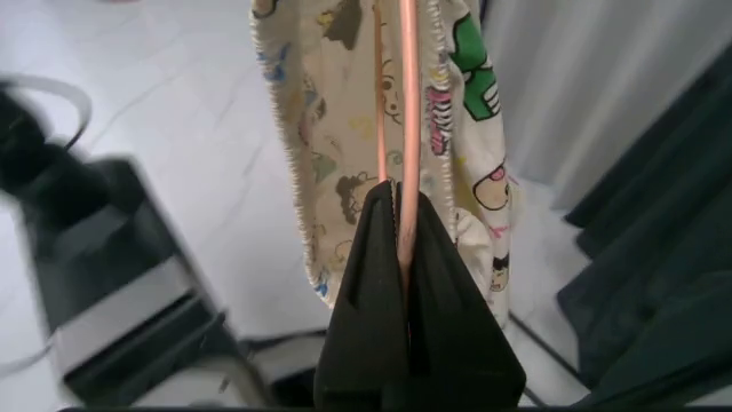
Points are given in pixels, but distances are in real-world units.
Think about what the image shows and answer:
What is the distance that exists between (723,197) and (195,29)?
8.267 ft

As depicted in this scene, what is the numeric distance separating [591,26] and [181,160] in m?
1.532

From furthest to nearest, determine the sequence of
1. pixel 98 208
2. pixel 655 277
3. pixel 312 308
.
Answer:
pixel 312 308
pixel 655 277
pixel 98 208

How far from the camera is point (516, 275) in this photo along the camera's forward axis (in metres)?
1.224

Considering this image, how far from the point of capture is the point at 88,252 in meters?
0.413

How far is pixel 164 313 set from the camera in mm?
370

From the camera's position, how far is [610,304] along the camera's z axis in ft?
2.234

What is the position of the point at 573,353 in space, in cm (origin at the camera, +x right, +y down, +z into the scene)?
(60.7, 42.2, 105.9)

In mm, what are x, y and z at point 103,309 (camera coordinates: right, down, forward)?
(-268, 105, 373)

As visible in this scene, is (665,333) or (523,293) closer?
(665,333)

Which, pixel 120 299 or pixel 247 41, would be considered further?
pixel 247 41

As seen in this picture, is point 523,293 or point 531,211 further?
point 531,211

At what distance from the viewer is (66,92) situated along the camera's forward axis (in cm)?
184.4

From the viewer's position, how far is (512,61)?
130.1cm

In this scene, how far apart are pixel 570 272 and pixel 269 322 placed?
3.244 ft

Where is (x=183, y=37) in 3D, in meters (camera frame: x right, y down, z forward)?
(-1.065, -1.004, 2.149)

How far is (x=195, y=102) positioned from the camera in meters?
1.767

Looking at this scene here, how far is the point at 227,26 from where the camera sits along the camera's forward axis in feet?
7.249

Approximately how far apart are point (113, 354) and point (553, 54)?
53.17 inches

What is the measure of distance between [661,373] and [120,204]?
70.3 centimetres

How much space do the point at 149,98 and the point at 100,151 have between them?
14.85 inches

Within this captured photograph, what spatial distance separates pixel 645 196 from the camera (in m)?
0.654

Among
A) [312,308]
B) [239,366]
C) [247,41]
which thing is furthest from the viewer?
[247,41]
